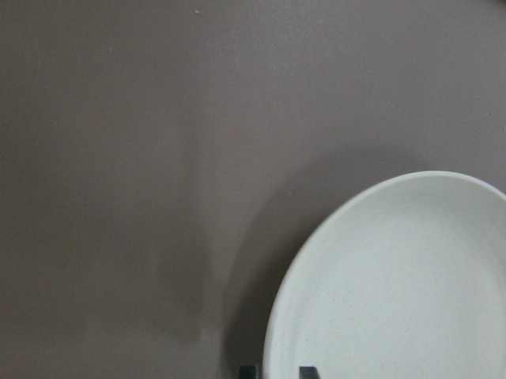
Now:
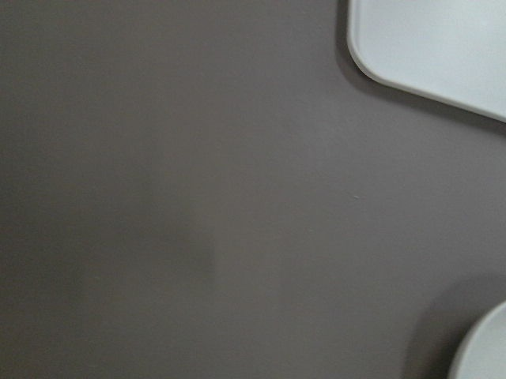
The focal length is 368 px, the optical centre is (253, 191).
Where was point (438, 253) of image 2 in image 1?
[321, 114]
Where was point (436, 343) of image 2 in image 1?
[300, 231]
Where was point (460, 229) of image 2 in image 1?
[359, 86]
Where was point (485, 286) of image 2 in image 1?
[383, 164]
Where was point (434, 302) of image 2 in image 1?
[305, 178]
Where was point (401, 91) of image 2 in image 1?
out of view
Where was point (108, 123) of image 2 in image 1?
out of view
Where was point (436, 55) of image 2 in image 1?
out of view
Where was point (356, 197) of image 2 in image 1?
[202, 18]
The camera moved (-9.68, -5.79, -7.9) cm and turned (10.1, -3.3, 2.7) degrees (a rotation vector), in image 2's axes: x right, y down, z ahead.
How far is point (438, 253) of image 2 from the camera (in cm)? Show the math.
Same point in image 1: (321, 114)
Lens distortion: small
Without the rotation = (321, 114) rotated by (-10.1, 3.3, -2.7) degrees = (339, 176)
Shift in x = 339 - 438 = -99 px
Pixels from centre = 339 - 253 = 86 px
Depth = (focal length * move right - pixels from centre * move ahead) / shift = (368 * (-9.68) - 86 * (-7.9)) / (-99) = (-3562.24 - (-679.4)) / (-99) = -2882.84 / (-99) = 29.1 cm
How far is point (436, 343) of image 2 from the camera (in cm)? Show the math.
Same point in image 1: (300, 231)
Lens distortion: small
Without the rotation = (300, 231) rotated by (-10.1, 3.3, -2.7) degrees = (327, 296)
Shift in x = 327 - 436 = -109 px
Pixels from centre = 327 - 253 = 74 px
Depth = (focal length * move right - pixels from centre * move ahead) / shift = (368 * (-9.68) - 74 * (-7.9)) / (-109) = (-3562.24 - (-584.6)) / (-109) = -2977.64 / (-109) = 27.3 cm
